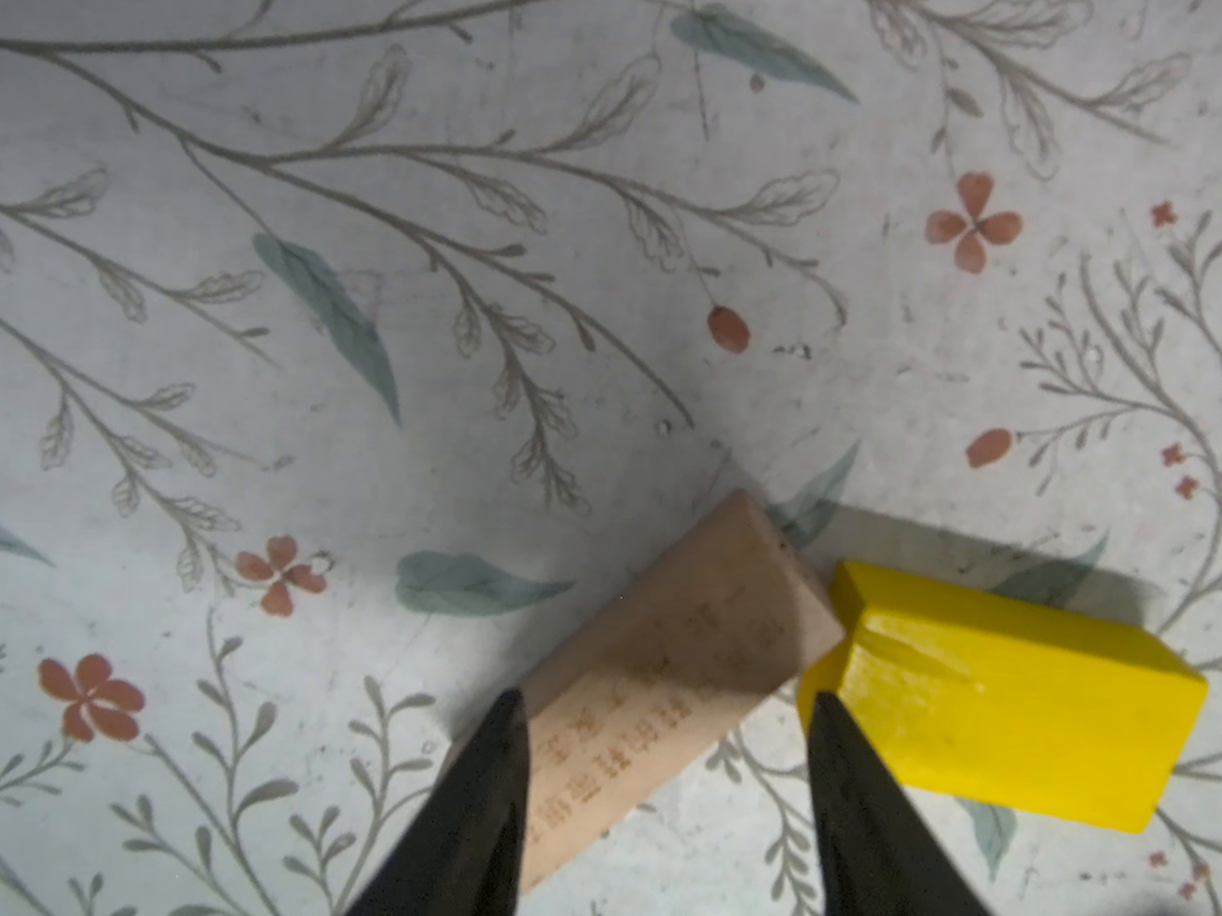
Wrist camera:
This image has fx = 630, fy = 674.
- spatial distance the small yellow block near (1029, 707) to the long plain wood block near (724, 622): 0.051 m.
- the small yellow block near (1029, 707) len: 0.060 m.
